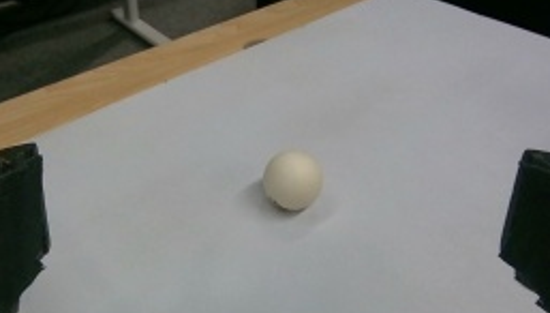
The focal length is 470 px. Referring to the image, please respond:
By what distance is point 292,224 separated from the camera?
31.5cm

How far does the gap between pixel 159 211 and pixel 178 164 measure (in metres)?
0.05

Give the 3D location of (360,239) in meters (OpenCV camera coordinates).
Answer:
(0.055, 0.054, 0.311)

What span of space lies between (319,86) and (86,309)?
0.966 ft

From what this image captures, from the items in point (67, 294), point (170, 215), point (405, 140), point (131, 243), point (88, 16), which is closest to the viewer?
point (67, 294)

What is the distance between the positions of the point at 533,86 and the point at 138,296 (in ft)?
1.41

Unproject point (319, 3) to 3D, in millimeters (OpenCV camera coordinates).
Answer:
(62, -218, 666)

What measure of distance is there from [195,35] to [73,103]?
0.621ft

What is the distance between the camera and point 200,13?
205.9cm

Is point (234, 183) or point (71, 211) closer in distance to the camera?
point (71, 211)

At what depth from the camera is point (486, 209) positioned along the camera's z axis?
346 millimetres

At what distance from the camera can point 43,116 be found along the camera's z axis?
16.23 inches

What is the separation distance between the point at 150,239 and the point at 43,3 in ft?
6.97

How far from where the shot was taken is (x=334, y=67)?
48.6 centimetres

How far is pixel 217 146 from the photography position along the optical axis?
1.213ft

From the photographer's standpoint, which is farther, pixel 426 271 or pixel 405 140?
pixel 405 140

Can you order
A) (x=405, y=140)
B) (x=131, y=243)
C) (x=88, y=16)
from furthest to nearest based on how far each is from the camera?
(x=88, y=16) → (x=405, y=140) → (x=131, y=243)

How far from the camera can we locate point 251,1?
2.21 metres

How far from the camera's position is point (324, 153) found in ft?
1.23

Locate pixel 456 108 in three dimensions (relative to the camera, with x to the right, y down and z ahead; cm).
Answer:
(16.6, -4.5, 44.5)

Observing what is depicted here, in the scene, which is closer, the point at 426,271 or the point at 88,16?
the point at 426,271

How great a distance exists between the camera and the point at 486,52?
21.07 inches

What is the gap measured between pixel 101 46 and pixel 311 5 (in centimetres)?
136.1
